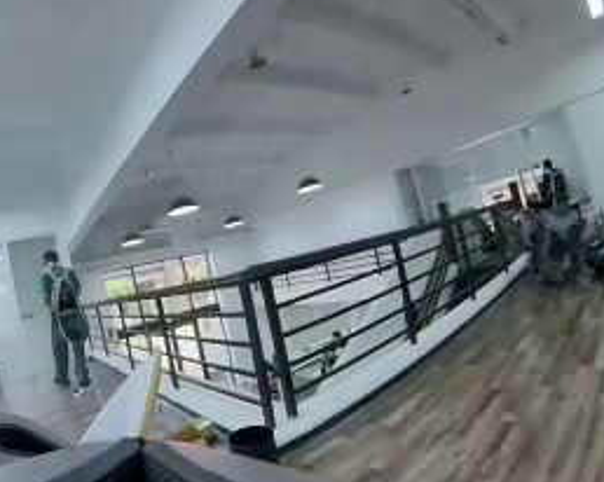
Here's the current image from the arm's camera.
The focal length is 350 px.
Check: pixel (293, 424) nearer than 0.8 m to camera? (yes/no)
Answer:
No.
Judging from the image, how far is pixel (228, 249) from pixel (40, 209)? Reply in plain English.
Answer:
It comes to 4.32 m.
What depth does the camera see pixel (228, 249) at? Reply in plain English.
Answer:
I'd say 8.06 m.
the depth at pixel (40, 209)? Reply in plain English.
Answer:
Somewhere near 4.57 m.
how far is pixel (29, 352) from pixel (293, 424) in real life
Reply in plain English.
Answer:
I'd say 4.71 m.
Tell me the distance from the camera to pixel (24, 202). Reply in plain English.
Answer:
Estimated at 4.39 m.
